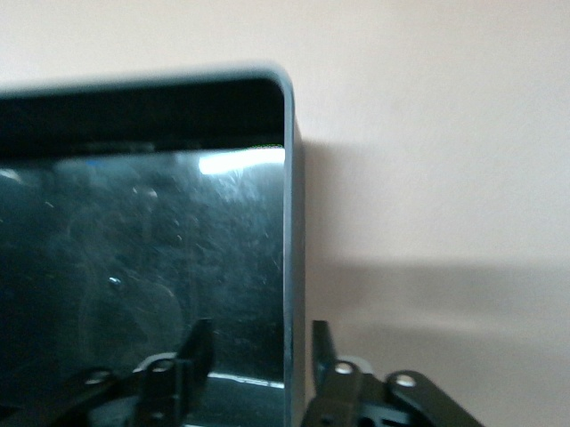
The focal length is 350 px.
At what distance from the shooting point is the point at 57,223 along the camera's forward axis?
0.29 meters

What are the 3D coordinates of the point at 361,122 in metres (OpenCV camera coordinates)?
(0.054, -0.067, 0.250)

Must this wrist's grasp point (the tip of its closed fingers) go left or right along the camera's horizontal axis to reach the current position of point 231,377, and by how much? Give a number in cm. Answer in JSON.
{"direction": "left", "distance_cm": 3.2}

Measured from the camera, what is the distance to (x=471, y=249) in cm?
23.5

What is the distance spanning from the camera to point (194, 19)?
0.898 ft

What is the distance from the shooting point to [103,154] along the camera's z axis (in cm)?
28.1

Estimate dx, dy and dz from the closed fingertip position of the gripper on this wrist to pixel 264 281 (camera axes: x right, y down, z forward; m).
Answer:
(-0.006, -0.011, 0.091)

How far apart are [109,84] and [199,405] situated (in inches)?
9.11

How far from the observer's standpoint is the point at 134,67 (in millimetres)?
284

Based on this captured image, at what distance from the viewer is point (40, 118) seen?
21.4 cm

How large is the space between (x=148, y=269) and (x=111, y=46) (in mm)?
191

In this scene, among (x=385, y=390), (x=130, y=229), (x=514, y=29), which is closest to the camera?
(x=385, y=390)

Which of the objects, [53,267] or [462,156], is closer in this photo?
[462,156]

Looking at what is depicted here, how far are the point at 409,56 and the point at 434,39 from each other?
0.02m

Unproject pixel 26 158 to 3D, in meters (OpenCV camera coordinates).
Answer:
(-0.224, -0.048, 0.293)

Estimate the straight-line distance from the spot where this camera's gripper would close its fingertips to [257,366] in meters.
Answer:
0.11

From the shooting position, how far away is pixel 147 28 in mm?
282

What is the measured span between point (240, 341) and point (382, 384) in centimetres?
16.5

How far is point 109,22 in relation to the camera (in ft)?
0.95

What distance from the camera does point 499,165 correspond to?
23.1cm

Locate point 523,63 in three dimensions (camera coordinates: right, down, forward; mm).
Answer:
(157, -101, 228)

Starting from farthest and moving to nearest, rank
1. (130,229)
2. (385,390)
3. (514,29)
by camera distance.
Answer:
(130,229)
(514,29)
(385,390)

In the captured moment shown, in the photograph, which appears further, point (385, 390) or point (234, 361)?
point (234, 361)

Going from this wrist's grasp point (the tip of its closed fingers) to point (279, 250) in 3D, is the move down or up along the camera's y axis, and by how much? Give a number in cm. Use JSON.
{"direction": "up", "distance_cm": 3.4}

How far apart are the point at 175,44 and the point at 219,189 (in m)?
0.13

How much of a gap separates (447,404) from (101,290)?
27.2 cm

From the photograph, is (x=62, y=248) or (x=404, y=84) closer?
(x=404, y=84)
